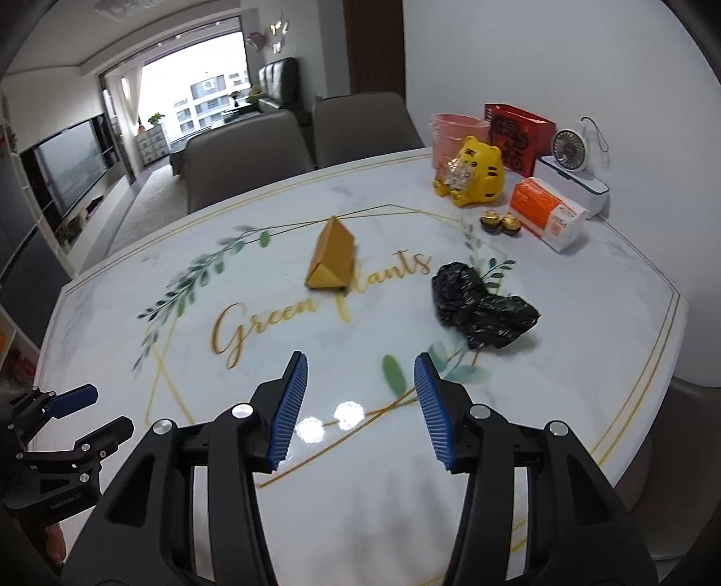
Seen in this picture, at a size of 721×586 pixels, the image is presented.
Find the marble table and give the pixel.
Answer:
(609, 316)

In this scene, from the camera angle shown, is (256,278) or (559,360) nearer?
(559,360)

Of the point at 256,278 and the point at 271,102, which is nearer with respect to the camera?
the point at 256,278

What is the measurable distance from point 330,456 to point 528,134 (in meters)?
0.717

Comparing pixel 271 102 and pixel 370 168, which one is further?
pixel 271 102

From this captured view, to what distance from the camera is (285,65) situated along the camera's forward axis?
1892 mm

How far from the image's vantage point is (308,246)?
0.410 meters

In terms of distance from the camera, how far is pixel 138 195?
2724 mm

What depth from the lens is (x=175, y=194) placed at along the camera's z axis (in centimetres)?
241.1

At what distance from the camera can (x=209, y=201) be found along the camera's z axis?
0.720 metres

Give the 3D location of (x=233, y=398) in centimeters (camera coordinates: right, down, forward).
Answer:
(-13.2, 11.2, 25.1)

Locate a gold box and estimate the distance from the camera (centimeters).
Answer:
(331, 262), 32.5 centimeters

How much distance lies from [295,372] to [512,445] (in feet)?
0.264

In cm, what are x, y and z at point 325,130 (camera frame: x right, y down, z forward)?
(-11.8, -53.7, 81.3)

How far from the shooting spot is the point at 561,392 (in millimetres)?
224

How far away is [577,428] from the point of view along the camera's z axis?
0.633 feet

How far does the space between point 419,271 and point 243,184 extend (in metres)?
0.638

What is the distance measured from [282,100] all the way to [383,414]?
9.459ft

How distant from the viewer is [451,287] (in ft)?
0.890
